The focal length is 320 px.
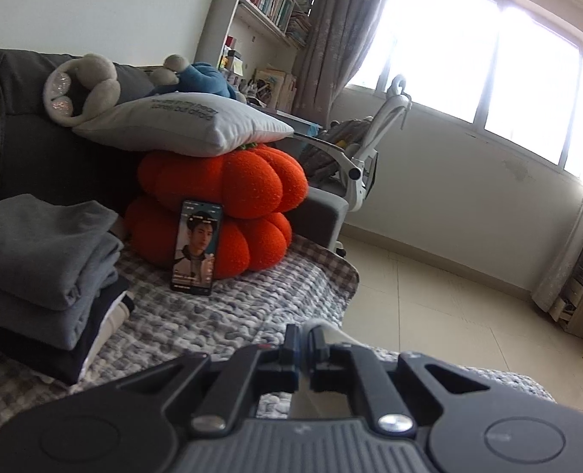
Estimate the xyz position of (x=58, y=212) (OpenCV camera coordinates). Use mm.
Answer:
(-298, -35, 329)

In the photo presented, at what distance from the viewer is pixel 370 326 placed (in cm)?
129.0

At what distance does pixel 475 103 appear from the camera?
1872mm

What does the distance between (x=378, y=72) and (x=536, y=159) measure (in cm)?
134.0

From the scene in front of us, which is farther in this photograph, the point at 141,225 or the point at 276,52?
the point at 276,52

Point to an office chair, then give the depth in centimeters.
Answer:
(364, 155), 141.8 centimeters

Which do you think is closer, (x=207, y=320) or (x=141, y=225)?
(x=207, y=320)

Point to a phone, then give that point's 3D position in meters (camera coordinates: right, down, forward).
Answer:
[195, 246], at (-0.163, 0.017, 0.529)

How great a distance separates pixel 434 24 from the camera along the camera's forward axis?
1.789m

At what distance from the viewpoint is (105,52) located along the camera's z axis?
0.743 meters

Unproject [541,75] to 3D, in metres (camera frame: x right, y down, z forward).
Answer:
(1.855, -1.259, 1.621)

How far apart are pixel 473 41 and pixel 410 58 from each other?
52.8cm

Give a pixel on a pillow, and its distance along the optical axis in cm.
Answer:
[185,125], 49.5 cm

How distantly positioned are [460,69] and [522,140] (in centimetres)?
68.5

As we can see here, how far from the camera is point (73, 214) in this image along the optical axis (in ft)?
1.047

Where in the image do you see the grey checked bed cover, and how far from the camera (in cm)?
[236,308], 51.5 cm

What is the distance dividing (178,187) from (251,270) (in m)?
0.217

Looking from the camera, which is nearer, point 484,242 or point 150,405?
point 150,405

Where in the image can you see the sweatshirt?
(330,334)

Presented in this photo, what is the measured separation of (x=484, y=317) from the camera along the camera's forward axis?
1606mm

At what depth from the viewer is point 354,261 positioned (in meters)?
1.929

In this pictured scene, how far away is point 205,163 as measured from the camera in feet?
1.809
